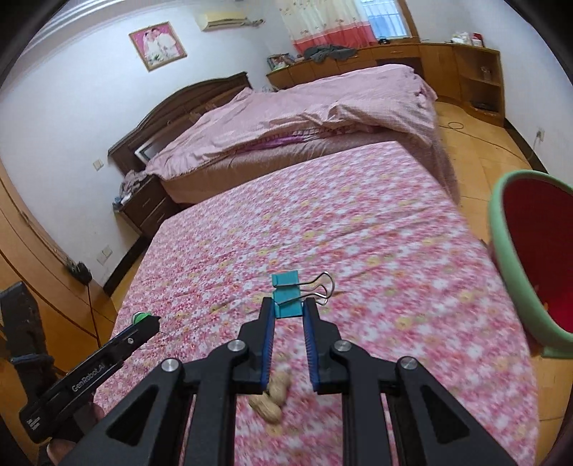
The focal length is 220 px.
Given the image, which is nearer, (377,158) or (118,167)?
(377,158)

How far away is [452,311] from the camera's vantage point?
13.7 cm

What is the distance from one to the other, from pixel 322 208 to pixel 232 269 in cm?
14.1

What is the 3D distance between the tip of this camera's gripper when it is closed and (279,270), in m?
0.114

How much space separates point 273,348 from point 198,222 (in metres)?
0.316

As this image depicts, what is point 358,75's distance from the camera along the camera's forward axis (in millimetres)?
1306

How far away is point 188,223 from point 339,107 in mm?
608

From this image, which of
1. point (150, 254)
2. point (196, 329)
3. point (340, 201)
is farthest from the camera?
point (150, 254)

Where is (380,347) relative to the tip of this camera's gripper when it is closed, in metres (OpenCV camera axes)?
(0.071, 0.040, 0.019)

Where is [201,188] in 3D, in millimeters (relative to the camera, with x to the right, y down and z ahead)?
(-556, -392, 1310)

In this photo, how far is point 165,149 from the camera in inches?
65.08

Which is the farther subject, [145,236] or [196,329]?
[145,236]

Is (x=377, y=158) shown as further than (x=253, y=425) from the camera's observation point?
Yes

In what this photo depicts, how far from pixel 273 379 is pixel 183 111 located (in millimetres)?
2545

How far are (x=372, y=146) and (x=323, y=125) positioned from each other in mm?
423

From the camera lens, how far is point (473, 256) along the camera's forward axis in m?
0.153

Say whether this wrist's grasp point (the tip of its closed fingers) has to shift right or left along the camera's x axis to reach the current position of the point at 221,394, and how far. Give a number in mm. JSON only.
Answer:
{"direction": "left", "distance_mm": 20}

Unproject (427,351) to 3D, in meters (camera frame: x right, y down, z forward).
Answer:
(0.106, 0.077, 0.129)

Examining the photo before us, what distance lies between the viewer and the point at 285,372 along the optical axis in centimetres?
16.2

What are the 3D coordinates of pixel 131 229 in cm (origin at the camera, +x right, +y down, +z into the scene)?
(-147.6, -19.2, 171.2)

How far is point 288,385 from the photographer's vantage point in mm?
154

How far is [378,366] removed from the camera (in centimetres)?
6.7

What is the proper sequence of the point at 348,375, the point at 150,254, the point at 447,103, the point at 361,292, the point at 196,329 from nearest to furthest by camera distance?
the point at 348,375
the point at 361,292
the point at 196,329
the point at 150,254
the point at 447,103

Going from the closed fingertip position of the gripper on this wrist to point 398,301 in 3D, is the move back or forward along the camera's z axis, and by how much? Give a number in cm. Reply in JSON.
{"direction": "forward", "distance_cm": 3.7}

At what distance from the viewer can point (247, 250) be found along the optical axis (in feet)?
0.942

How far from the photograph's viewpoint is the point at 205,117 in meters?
1.808

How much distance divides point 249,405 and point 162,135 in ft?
7.624
